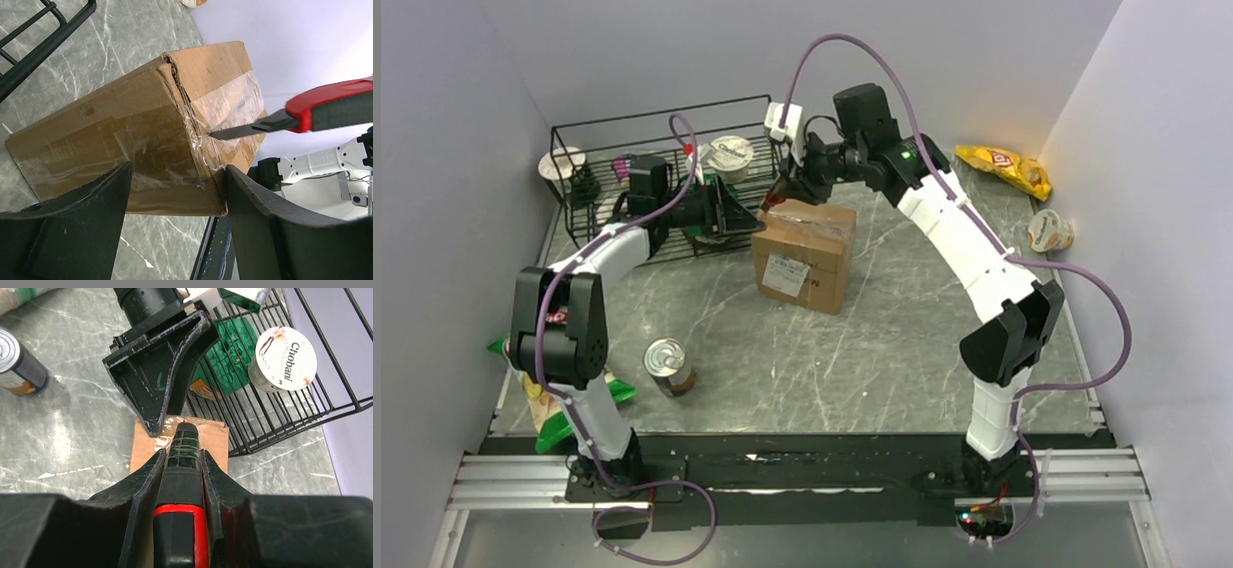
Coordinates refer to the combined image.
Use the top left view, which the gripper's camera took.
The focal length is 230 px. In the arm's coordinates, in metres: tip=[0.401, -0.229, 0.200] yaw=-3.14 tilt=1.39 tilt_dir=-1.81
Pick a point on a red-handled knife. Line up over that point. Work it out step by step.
Red-handled knife: pixel (326, 105)
Spot straight below the gripper: (176, 168)
Offset right in the picture ≈ 0.003 m
Offset up in the picture ≈ 0.017 m
Picture right, in the arm's axes = (cos(yaw), sin(yaw)) = (cos(-3.14), sin(-3.14)) = (-1.000, -0.002)
Picture up, in the arm's axes = (-sin(yaw), cos(yaw)) = (0.002, -1.000)
Move = offset right × picture right + offset up × picture up = 0.003 × (-1.000, -0.002) + 0.017 × (0.002, -1.000) = (-0.003, -0.017) m
New position = tip + move = (0.401, -0.229) + (-0.003, -0.017) = (0.398, -0.246) m
Length of the move = √((-0.003)² + (-0.017)²) = 0.017 m
Lined up already (within 0.02 m)? 0.017 < 0.02, so yes
